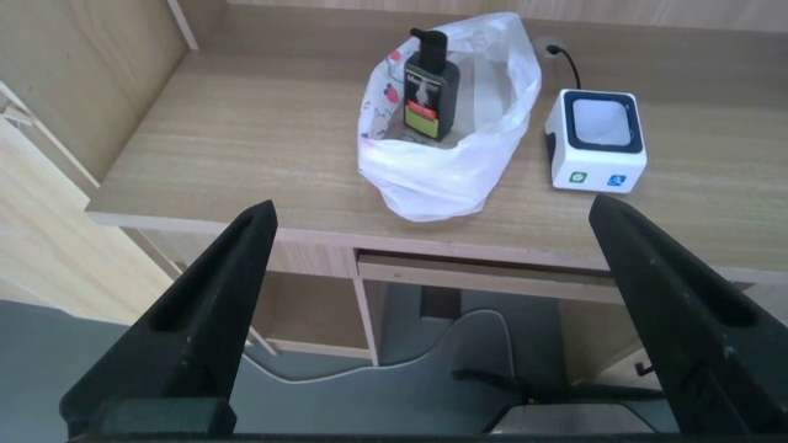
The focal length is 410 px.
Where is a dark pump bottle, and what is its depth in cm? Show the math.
Position in the image: (431, 71)
Endpoints: (424, 134), (437, 30)
Size in the image = √((437 - 424)² + (134 - 30)²) = 105 px
True size ≈ 12.9 cm
Distance = focal length · true size / size in the image = 410 · 12.9 / 105 = 50.4 cm
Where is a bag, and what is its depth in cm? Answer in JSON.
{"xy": [436, 179], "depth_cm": 41.1}
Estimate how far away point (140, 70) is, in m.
0.565
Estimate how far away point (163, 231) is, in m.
0.513
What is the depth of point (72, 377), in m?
1.098
